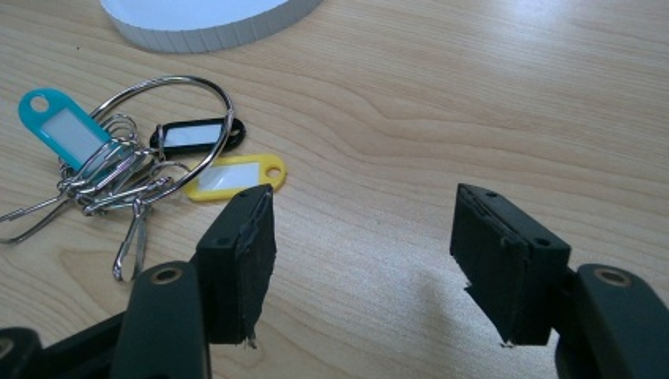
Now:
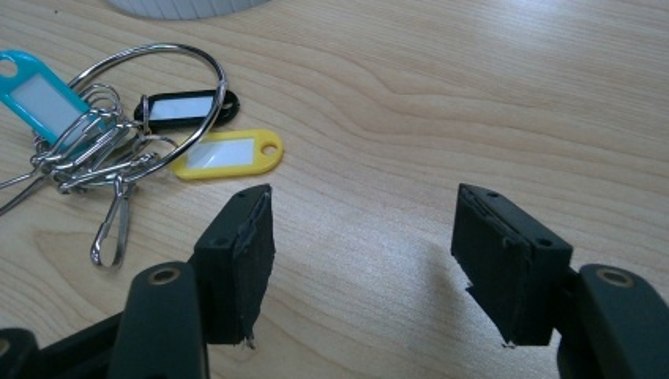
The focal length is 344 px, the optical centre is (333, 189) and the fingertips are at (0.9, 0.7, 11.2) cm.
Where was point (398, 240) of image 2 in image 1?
[392, 254]
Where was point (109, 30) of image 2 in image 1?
[126, 64]
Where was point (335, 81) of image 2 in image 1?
[333, 108]
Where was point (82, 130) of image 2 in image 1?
[104, 157]
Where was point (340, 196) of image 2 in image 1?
[338, 214]
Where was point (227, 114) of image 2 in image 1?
[234, 140]
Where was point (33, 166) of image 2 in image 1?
[60, 191]
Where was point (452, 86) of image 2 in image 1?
[440, 110]
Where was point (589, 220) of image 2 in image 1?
[567, 232]
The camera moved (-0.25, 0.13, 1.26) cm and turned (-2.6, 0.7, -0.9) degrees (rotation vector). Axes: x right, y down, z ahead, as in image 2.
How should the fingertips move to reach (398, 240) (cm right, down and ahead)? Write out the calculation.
In image 1: (392, 254)
Lens distortion: small
Without the rotation = (392, 254) rotated by (2.6, -0.7, 0.9) degrees = (386, 239)
Parallax in x = 386 - 398 = -12 px
Pixels from centre = 386 - 333 = 53 px
Depth = (focal length × move right - pixels from centre × move ahead) / parallax = (344 × (-0.25) - 53 × 1.26) / (-12) = (-86 - 66.78) / (-12) = -152.78 / (-12) = 12.7 cm
Right of the camera = (x - centre x) × depth / focal length = (398 - 333) × 12.7 / 344 = 2.4 cm
Down from the camera = (y - centre y) × depth / focal length = (240 - 189) × 12.7 / 344 = 1.9 cm
From the fingertips = (right, down, depth) - fingertips = (2.4, 1.9, 12.7) - (0.9, 0.7, 11.2) = (1.5, 1.2, 1.5) cm
Would closing now pinch that exact spot? maybe
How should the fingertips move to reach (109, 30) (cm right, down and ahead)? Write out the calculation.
In image 1: (126, 64)
Lens distortion: small
Without the rotation = (126, 64) rotated by (2.6, -0.7, 0.9) degrees = (119, 42)
Parallax in y = 42 - 30 = 12 px
Pixels from centre = 42 - 189 = -147 px
Depth = (focal length × move down - pixels from centre × move ahead) / parallax = (344 × 0.13 - (-147) × 1.26) / 12 = (44.72 - (-185.22)) / 12 = 229.94 / 12 = 19.2 cm
Right of the camera ≈ -12.7 cm
Down from the camera ≈ -8.9 cm
From the fingertips = (right, down, depth) - fingertips = (-12.7, -8.9, 19.2) - (0.9, 0.7, 11.2) = (-13.6, -9.6, 8.0) cm
Would closing now pinch that exact spot? no
